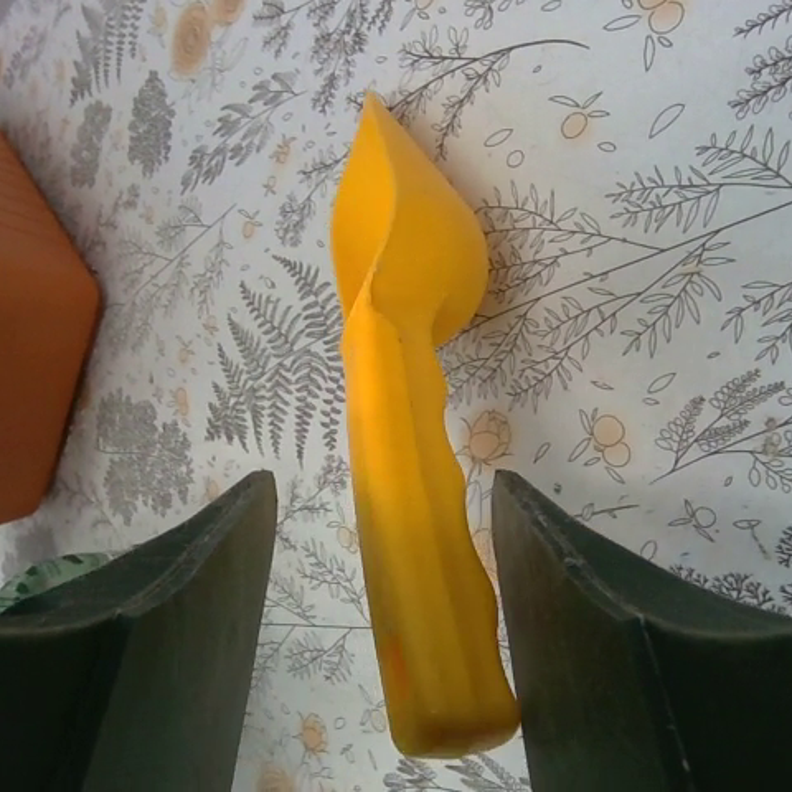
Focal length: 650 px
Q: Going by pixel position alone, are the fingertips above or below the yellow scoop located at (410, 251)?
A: below
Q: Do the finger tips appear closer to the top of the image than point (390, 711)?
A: yes
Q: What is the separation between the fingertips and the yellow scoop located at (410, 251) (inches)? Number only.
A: 2.8
